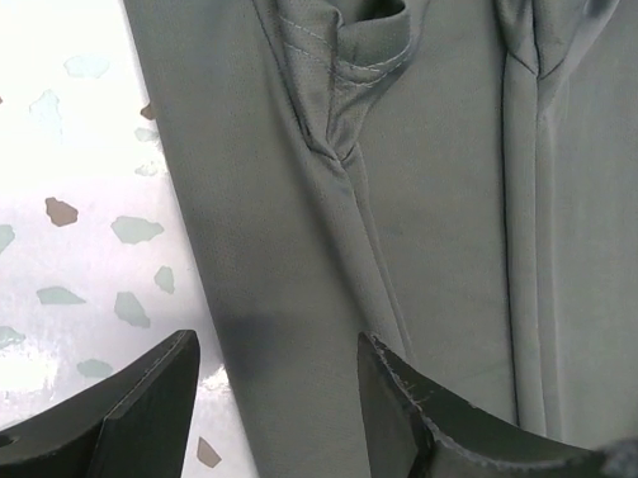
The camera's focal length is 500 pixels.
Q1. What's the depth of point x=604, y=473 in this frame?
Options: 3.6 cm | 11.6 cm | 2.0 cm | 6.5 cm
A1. 3.6 cm

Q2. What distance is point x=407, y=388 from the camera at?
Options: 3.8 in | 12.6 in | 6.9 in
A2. 3.8 in

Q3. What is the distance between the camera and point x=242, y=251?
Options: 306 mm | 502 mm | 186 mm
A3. 186 mm

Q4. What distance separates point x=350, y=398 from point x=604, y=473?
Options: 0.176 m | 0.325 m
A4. 0.176 m

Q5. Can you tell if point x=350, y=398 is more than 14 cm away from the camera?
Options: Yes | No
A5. Yes

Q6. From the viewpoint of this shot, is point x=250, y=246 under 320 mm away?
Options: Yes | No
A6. Yes

